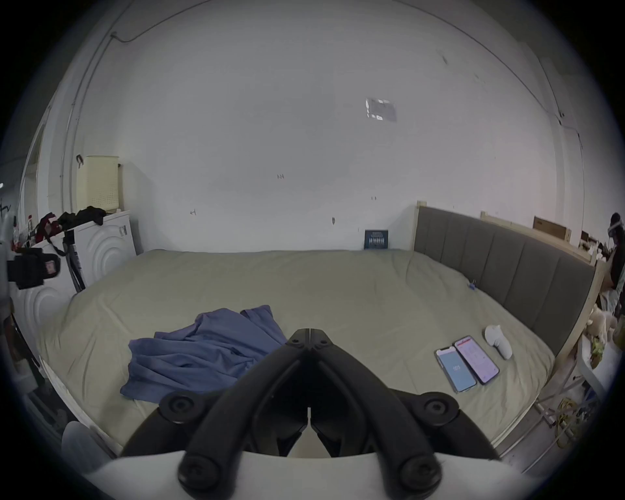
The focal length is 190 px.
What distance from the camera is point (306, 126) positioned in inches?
38.92

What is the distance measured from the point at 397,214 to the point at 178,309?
1336mm

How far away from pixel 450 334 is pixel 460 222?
0.576 m

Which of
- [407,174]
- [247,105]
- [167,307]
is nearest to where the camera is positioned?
[167,307]

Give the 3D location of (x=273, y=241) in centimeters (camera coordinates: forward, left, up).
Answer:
(120.1, 25.7, 5.8)

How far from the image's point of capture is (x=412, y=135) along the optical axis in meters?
1.018

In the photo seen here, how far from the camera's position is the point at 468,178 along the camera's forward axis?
1.115 m

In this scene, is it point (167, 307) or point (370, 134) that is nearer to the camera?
point (167, 307)

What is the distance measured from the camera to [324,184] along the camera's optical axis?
111.2cm

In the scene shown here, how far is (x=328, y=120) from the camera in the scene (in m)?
0.982

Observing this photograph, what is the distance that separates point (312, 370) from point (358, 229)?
46.74 inches

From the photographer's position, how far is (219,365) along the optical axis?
32.5 cm

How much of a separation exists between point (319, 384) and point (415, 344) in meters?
0.462

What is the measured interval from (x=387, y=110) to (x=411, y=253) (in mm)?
986

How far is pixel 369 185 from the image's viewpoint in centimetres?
112.5

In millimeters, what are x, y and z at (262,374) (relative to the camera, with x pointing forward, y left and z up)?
(63, 21, -51)

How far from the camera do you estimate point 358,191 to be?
1.135 meters

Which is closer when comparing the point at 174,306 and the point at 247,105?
the point at 174,306

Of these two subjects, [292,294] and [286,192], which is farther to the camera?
[286,192]

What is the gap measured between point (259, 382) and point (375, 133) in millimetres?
1333

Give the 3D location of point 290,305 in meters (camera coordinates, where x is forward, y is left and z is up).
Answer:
(0.591, 0.073, -0.182)

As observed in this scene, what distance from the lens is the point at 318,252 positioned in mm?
1111

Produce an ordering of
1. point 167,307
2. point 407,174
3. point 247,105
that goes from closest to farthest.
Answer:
point 167,307 → point 247,105 → point 407,174
